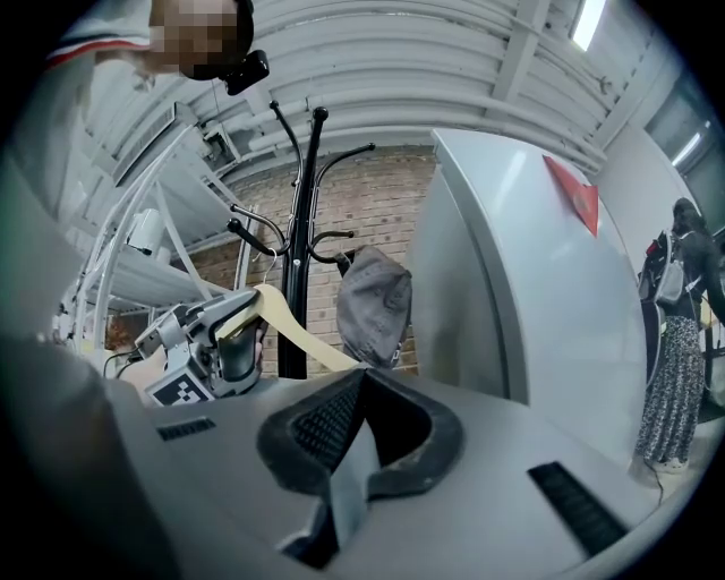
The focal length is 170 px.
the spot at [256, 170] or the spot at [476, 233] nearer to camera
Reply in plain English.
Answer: Between the spot at [256, 170] and the spot at [476, 233], the one that comes first in depth is the spot at [476, 233].
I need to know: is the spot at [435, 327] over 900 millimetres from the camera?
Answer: no
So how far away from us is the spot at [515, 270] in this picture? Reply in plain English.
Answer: The spot at [515, 270] lies at roughly 143 millimetres from the camera.
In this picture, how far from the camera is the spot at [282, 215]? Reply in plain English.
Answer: The depth of the spot at [282, 215] is 976 millimetres.
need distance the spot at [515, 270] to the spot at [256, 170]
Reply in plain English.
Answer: As the crow flies, the spot at [515, 270] to the spot at [256, 170] is 1775 millimetres.
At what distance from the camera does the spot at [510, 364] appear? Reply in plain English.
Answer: The estimated depth of the spot at [510, 364] from the camera is 143 millimetres.
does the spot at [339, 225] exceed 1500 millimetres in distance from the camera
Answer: no
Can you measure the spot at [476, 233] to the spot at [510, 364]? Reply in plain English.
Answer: A string stretched from the spot at [476, 233] to the spot at [510, 364] would measure 160 millimetres.
